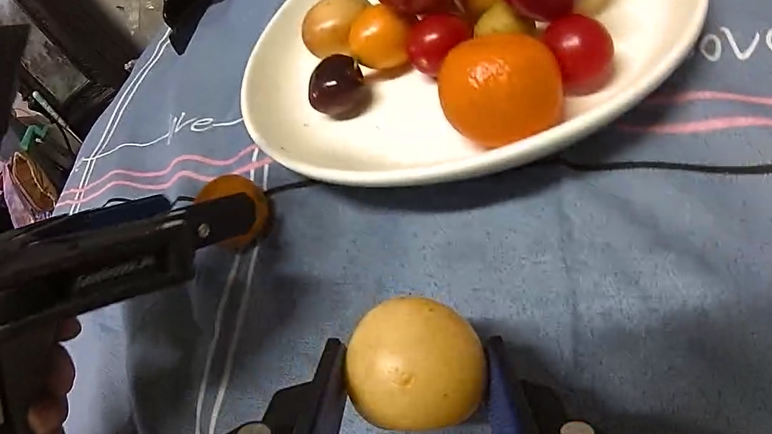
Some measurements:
Query: camera frame: the location of the blue cloth at column 657, row 322 relative to the pale yellow round fruit at column 413, row 364, as left/right, up/down, forward/back distances? [centimeters] Positive means right and up and forward. Format: JSON
Result: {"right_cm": 7.5, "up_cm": 0.4, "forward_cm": 1.9}
Query: In the image, should the blue cloth at column 657, row 322 move up or down to reach the plate at column 653, row 17? Format: JSON
Result: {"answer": "up"}
Query: Would a 2cm gap between the fingers be wide enough for the pale yellow round fruit at column 413, row 364? Format: JSON
Result: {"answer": false}
Query: Horizontal position check: is the plate at column 653, row 17 right or left of the pale yellow round fruit at column 413, row 364 in the image? Format: JSON
Result: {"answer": "right"}
Query: Is the plate at column 653, row 17 farther from or closer to the camera than the pale yellow round fruit at column 413, row 364? State which. Format: JSON
Result: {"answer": "farther"}
